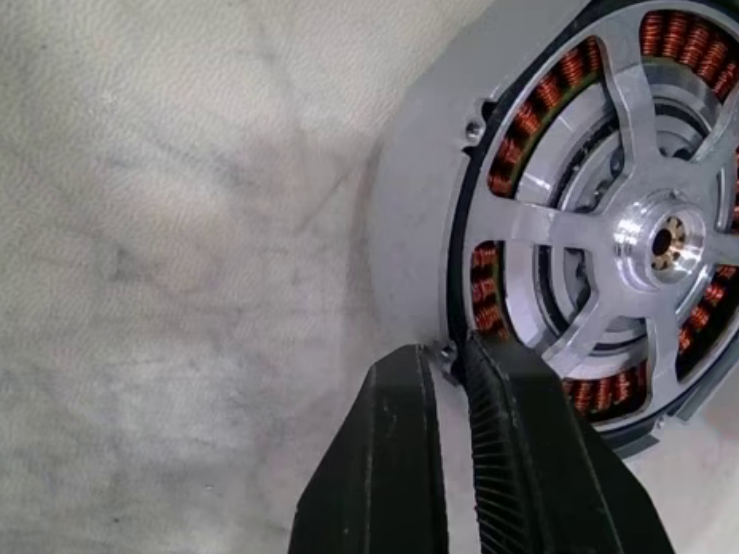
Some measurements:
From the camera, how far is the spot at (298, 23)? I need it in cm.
about 10.9 centimeters
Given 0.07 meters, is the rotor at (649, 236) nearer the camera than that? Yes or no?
no
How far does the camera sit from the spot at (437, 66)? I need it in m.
about 0.117 meters
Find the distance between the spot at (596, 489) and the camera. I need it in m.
about 0.063 meters
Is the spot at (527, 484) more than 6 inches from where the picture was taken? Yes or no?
no
